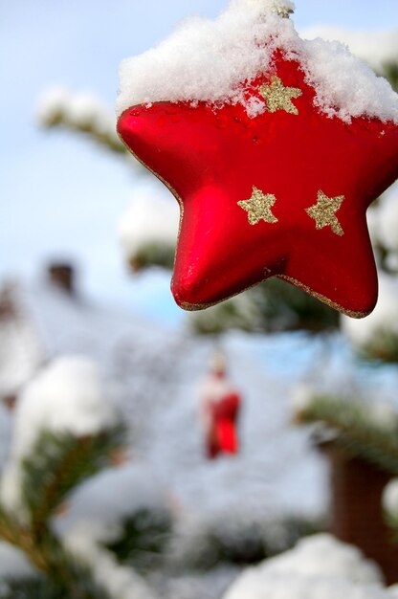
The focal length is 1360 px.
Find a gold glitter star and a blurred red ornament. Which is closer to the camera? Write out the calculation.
Gold glitter star: at (326, 212), depth ≈ 44.0 cm
Blurred red ornament: at (219, 411), depth ≈ 96.3 cm
Comparison: 44.0 < 96.3
Answer: gold glitter star
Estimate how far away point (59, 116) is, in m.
0.814
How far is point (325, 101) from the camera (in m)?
0.443
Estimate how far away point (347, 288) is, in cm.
44.1
